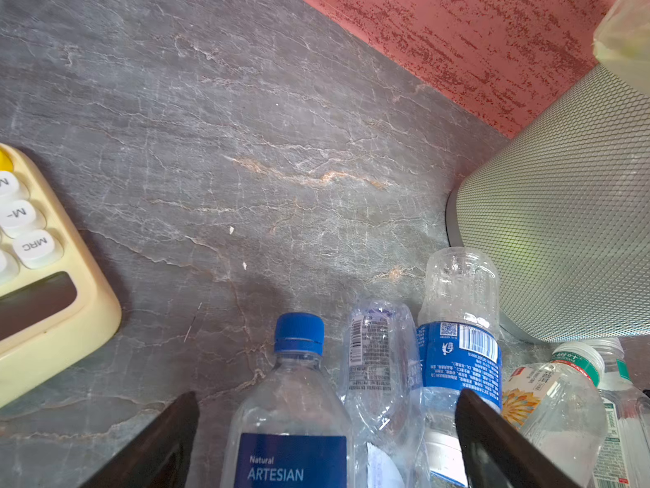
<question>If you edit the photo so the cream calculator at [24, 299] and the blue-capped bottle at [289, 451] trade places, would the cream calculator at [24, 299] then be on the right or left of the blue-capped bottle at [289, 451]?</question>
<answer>right</answer>
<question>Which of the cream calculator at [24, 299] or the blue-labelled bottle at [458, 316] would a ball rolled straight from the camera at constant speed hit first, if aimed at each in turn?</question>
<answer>the cream calculator</answer>
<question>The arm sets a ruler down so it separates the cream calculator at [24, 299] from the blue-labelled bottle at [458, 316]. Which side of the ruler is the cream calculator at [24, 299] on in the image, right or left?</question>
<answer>left</answer>
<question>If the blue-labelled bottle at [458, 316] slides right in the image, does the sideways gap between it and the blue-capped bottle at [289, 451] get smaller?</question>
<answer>no</answer>
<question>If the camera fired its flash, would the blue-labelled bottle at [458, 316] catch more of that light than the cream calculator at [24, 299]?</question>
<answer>no</answer>
